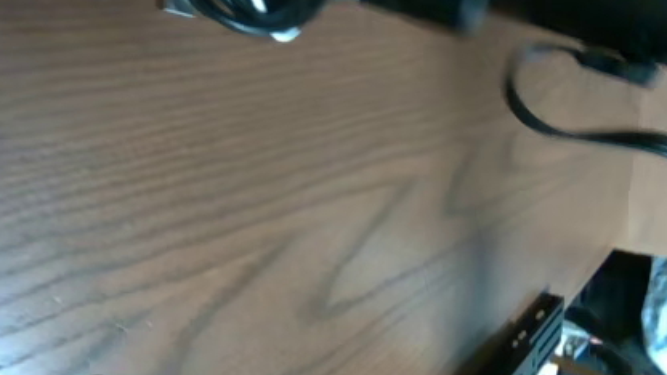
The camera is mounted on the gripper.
> How far away from the viewer does pixel (189, 254) sit?
(1) 8.3 inches (2) 14.3 inches
(1)
> From where this photo was taken, how far away is pixel (539, 362)?
(1) 12.6 inches (2) 7.8 inches (3) 20.4 inches
(3)
> Which sits in front relative to the camera, pixel (291, 298) or pixel (356, 294)?
(1) pixel (291, 298) (2) pixel (356, 294)
(1)
> Roughly how far is pixel (122, 193) from pixel (291, 298) in the actual scene?
(1) 2.3 inches (2) 4.2 inches (3) 7.8 inches (4) 1.2 inches
(2)
